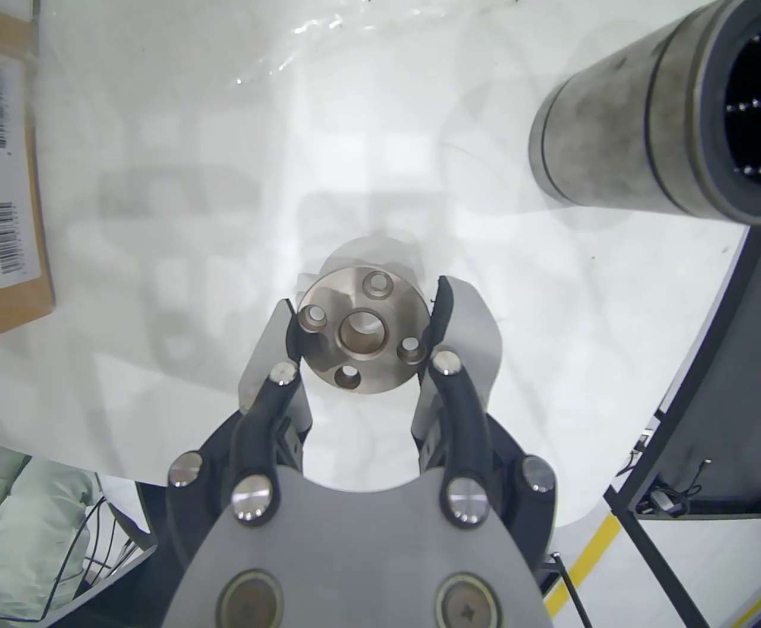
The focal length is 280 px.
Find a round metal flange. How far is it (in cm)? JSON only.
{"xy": [363, 319], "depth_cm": 11.2}
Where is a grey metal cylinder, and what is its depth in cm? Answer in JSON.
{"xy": [659, 127], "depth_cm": 5.5}
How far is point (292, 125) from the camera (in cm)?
11.3
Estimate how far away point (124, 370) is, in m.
0.161
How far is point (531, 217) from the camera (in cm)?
12.2
